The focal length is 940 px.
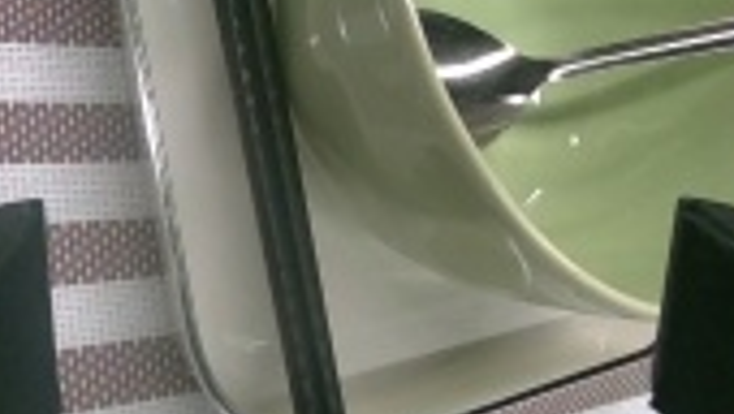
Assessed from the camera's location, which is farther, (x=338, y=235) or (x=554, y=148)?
(x=554, y=148)

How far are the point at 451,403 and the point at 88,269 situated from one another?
0.266 feet

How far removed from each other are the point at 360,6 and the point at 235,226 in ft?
0.199

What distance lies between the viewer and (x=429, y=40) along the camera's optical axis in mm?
193

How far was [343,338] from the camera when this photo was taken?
0.198 metres

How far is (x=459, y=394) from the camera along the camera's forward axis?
205 millimetres

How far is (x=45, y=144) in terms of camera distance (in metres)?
0.165

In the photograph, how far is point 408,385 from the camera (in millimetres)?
203

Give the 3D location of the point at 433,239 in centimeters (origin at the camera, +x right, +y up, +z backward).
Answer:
(1.1, -0.6, -16.4)

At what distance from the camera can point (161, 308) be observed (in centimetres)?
17.5

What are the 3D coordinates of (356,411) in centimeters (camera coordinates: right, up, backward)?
(-0.3, -4.1, -18.8)

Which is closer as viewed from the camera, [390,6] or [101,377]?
[390,6]

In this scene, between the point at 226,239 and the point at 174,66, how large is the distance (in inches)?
1.40

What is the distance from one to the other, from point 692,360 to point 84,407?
0.105 m

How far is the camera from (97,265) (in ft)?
0.552

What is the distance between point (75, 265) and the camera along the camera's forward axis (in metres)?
0.165

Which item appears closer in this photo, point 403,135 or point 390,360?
point 403,135
